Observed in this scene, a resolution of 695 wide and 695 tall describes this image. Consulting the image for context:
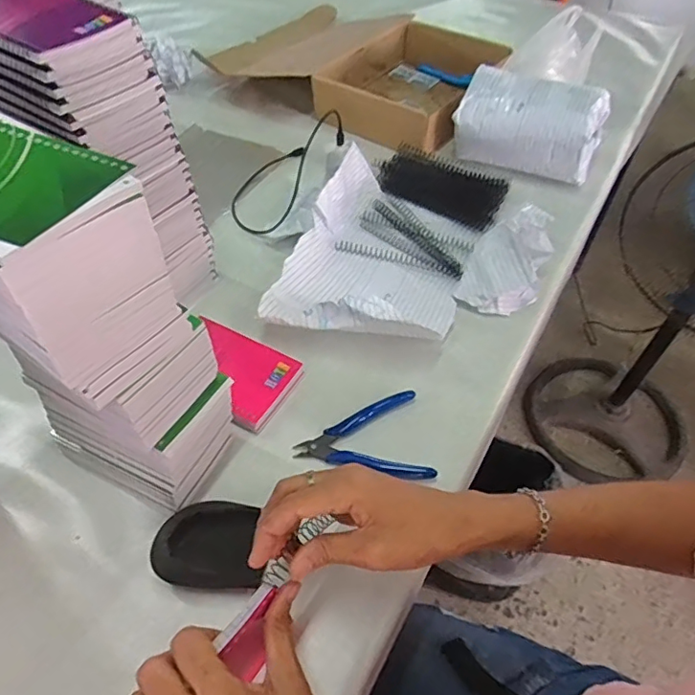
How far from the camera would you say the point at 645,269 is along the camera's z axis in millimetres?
1049

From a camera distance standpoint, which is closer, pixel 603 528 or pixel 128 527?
pixel 603 528

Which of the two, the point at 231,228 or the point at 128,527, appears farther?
the point at 231,228

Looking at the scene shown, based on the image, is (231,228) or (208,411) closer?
(208,411)

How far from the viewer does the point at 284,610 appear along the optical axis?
34.9 cm

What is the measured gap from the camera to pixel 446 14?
1.206 meters

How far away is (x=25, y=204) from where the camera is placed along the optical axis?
261 mm

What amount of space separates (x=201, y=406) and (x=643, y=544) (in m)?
0.336

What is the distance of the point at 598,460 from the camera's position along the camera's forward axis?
129.5 cm

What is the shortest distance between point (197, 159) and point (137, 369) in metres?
0.557

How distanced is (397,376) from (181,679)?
31.4 centimetres

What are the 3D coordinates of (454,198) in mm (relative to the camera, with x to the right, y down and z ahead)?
(136, -189, 692)

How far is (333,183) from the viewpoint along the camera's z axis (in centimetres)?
64.2

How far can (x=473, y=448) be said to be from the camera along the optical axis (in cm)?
49.9

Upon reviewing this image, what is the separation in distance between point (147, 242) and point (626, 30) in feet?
3.562

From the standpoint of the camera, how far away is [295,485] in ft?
1.193

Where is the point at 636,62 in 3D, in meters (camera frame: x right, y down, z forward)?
(0.514, -0.508, 0.973)

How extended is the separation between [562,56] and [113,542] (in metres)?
0.805

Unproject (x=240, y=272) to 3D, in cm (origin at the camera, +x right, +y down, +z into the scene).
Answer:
(-12.5, -8.8, 63.4)

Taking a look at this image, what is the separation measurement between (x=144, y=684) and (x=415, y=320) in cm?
40.7

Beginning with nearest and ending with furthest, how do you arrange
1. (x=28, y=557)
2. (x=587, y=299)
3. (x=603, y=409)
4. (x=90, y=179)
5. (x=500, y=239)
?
(x=90, y=179) < (x=28, y=557) < (x=500, y=239) < (x=603, y=409) < (x=587, y=299)

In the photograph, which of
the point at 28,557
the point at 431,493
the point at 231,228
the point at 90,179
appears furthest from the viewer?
the point at 231,228

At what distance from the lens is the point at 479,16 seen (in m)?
1.153
